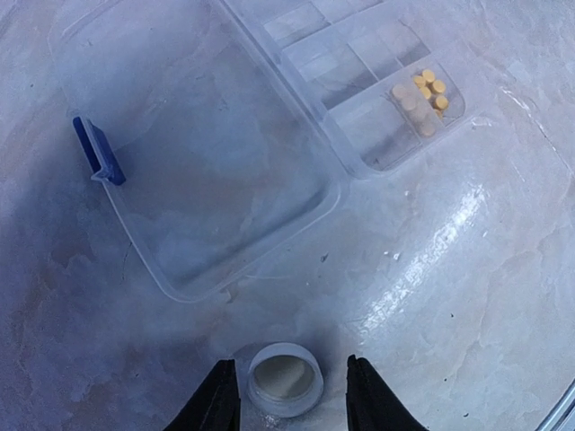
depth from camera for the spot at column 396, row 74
Depth: 11.1 centimeters.
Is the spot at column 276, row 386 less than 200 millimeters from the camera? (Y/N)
Y
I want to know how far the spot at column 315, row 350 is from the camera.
Somewhere near 10.8 centimeters.
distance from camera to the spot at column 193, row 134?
Maybe 10.9 centimeters.
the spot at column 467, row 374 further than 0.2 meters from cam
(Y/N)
N
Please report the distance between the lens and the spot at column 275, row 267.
Its depth is about 10.8 centimeters.
